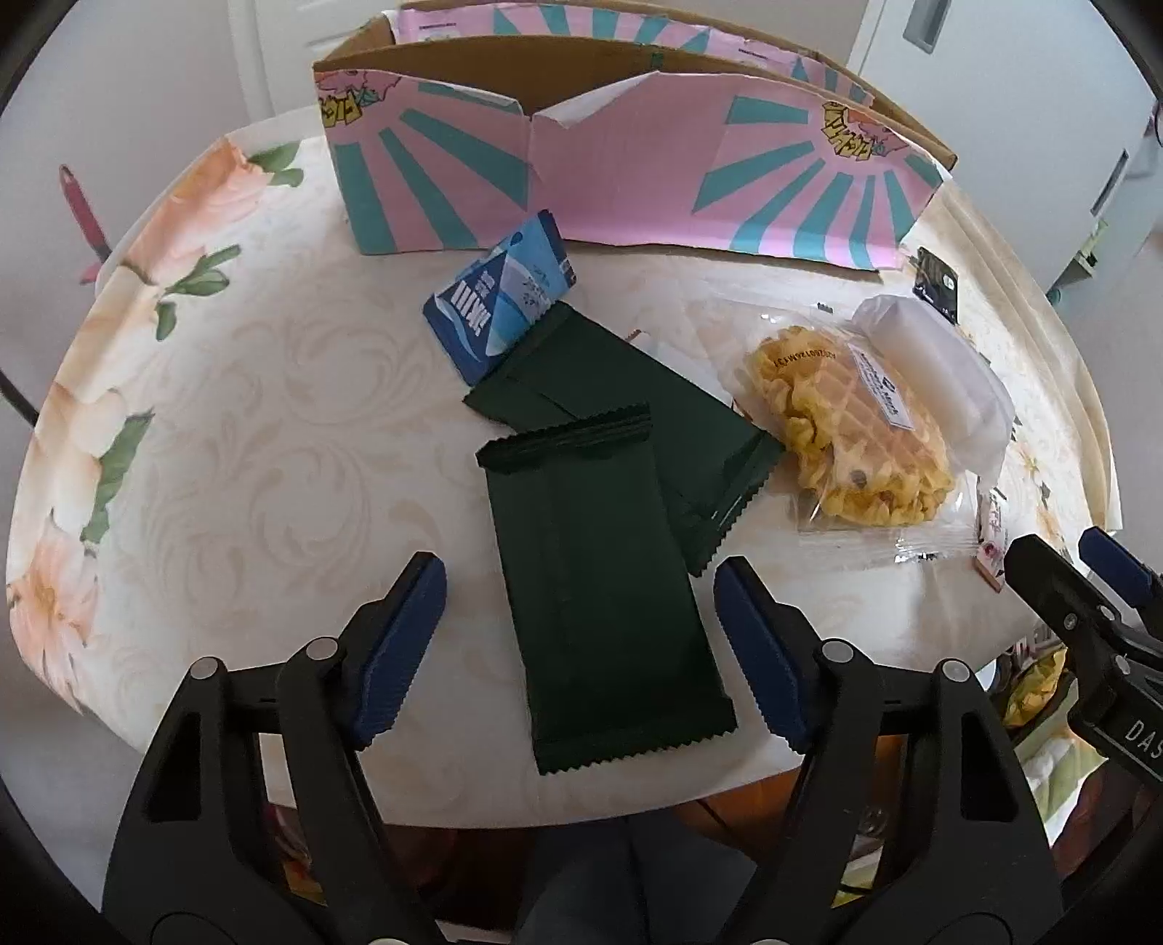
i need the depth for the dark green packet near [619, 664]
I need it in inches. 4.0 inches
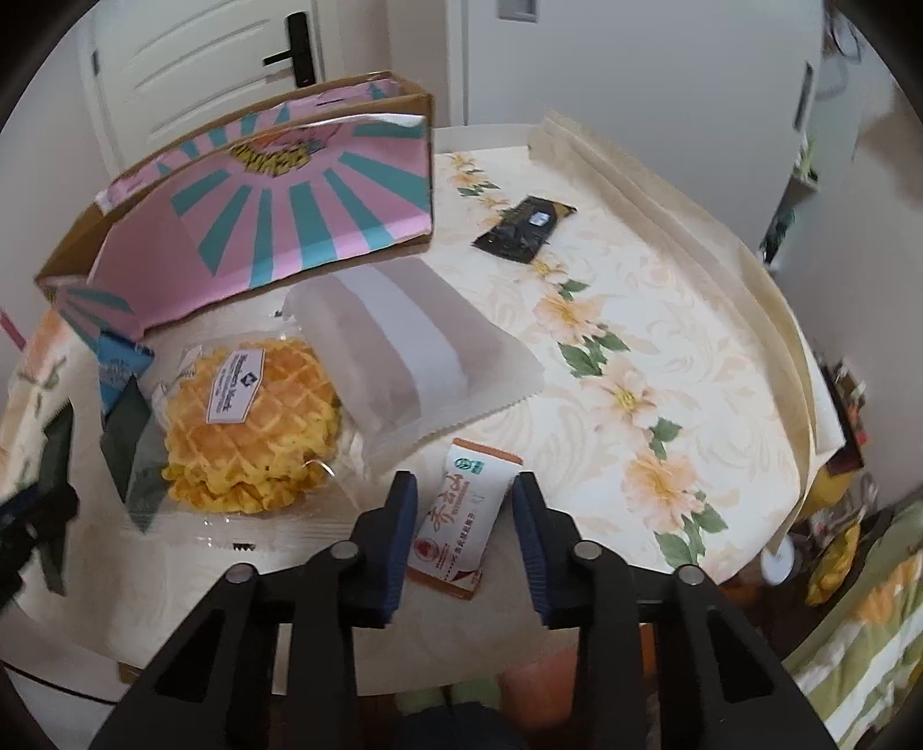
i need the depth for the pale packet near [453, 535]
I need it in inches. 4.5 inches
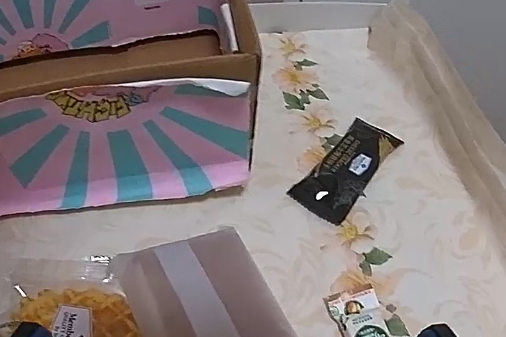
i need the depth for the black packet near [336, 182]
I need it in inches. 10.7 inches
